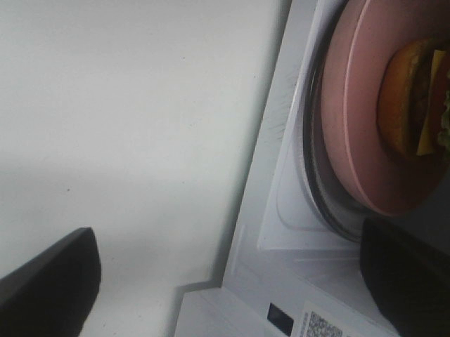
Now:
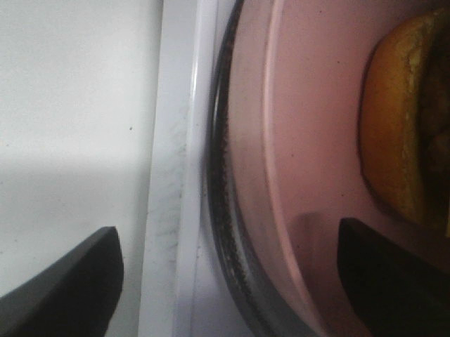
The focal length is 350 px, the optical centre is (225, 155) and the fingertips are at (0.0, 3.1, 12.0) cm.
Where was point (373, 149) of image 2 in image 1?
[385, 105]
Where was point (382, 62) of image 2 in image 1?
[397, 60]
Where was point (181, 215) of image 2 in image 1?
[289, 115]
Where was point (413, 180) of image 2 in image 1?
[404, 124]
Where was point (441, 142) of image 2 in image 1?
[421, 102]
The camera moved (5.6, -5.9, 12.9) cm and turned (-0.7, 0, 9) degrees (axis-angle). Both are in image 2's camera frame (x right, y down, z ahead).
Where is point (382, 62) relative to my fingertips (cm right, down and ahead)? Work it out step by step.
In image 1: (397, 60)
Lens distortion: small
With the camera's turn undone = (397, 60) rotated by (0.7, 0, -9) degrees = (380, 30)
Parallax in y = 30 - 62 = -32 px
Pixels from centre = 30 - 155 = -125 px
Depth = (focal length * move down - pixels from centre * move ahead) / parallax = (350 * (-5.9) - (-125) * 12.9) / (-32) = (-2065 - (-1612.5)) / (-32) = -452.5 / (-32) = 14.1 cm
Right of the camera = (x - centre x) * depth / focal length = (382 - 225) * 14.1 / 350 = 6.3 cm
Down from the camera = (y - centre y) * depth / focal length = (62 - 155) * 14.1 / 350 = -3.7 cm
From the fingertips = (right, down, depth) - fingertips = (6.3, -3.7, 14.1) - (0.0, 3.1, 12.0) = (6.3, -6.8, 2.1) cm
Between the fingers? no
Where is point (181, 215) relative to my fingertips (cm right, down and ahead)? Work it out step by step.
In image 1: (289, 115)
Lens distortion: small
With the camera's turn undone = (289, 115) rotated by (0.7, 0, -9) degrees = (282, 101)
Parallax in y = 101 - 215 = -114 px
Pixels from centre = 101 - 155 = -54 px
Depth = (focal length * move down - pixels from centre * move ahead) / parallax = (350 * (-5.9) - (-54) * 12.9) / (-114) = (-2065 - (-696.6)) / (-114) = -1368.4 / (-114) = 12.0 cm
Right of the camera = (x - centre x) * depth / focal length = (181 - 225) * 12.0 / 350 = -1.5 cm
Down from the camera = (y - centre y) * depth / focal length = (215 - 155) * 12.0 / 350 = 2.1 cm
From the fingertips = (right, down, depth) - fingertips = (-1.5, 2.1, 12.0) - (0.0, 3.1, 12.0) = (-1.5, -1.0, 0.0) cm
Between the fingers? maybe
